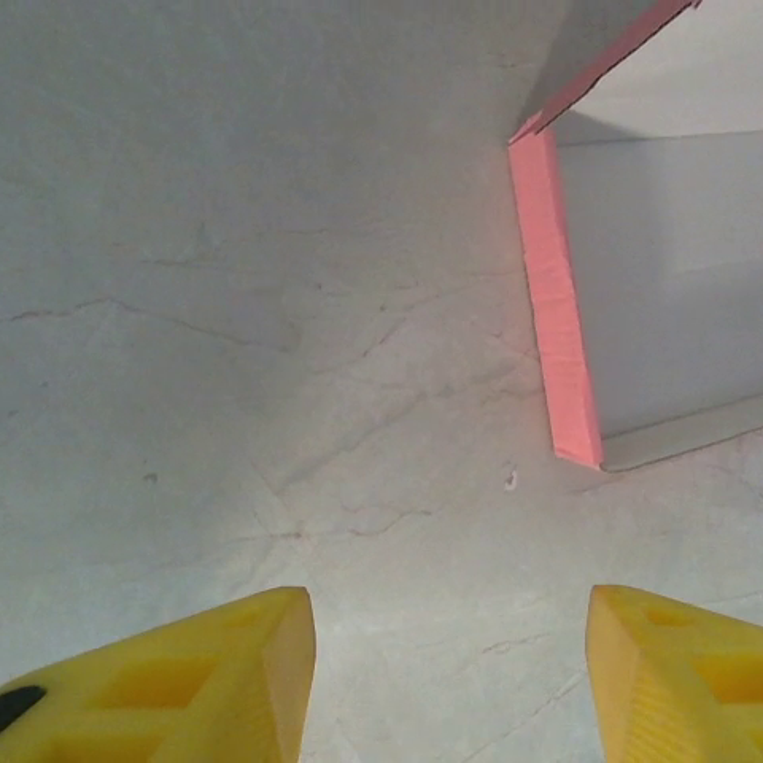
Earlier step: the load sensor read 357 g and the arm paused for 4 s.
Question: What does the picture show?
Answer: Two yellow gripper fingers point toward a pale, veined surface with an open pink-edged box at the upper right.

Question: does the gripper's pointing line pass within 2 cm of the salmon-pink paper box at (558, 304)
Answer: No.

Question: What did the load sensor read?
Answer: The load sensor read 357 g.

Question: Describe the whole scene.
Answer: An open box with pink outer sides and a pale interior sits at the upper right, partly out of view. It rests on a grey, marble-like surface with thin brownish veins. Two yellow gripper fingers are visible at the bottom corners, with nothing held between them.

